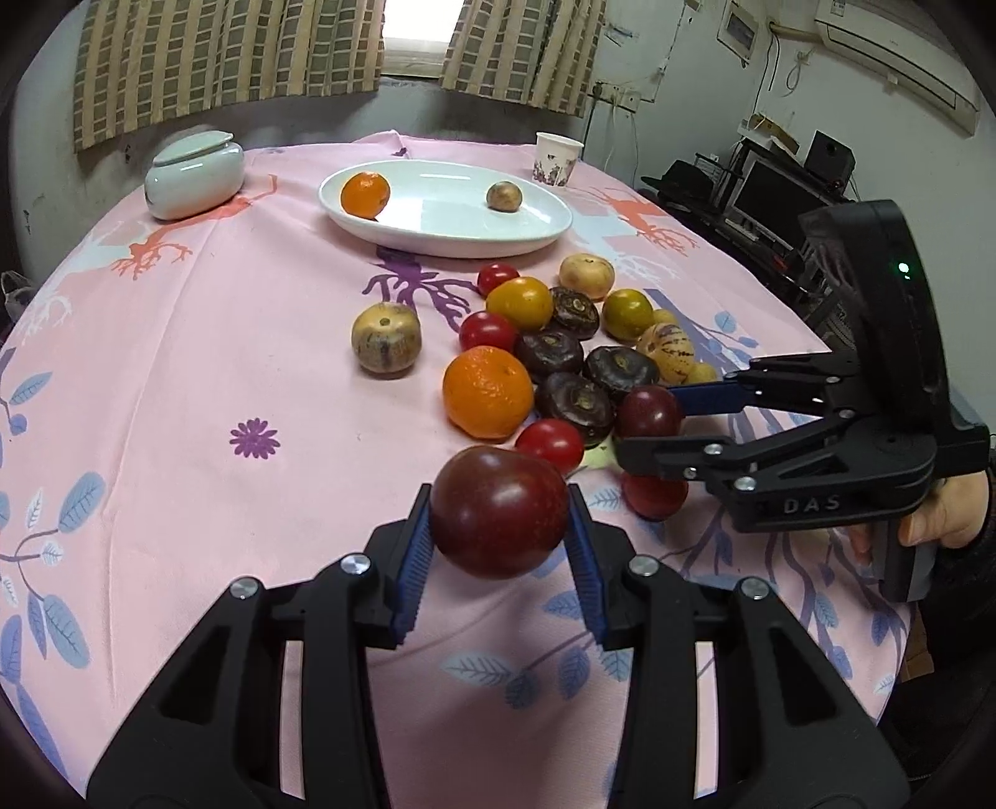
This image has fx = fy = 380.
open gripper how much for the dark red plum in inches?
Close to 1.5 inches.
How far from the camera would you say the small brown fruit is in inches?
The small brown fruit sits about 14.8 inches away.
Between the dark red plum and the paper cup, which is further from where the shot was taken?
The paper cup, by depth.
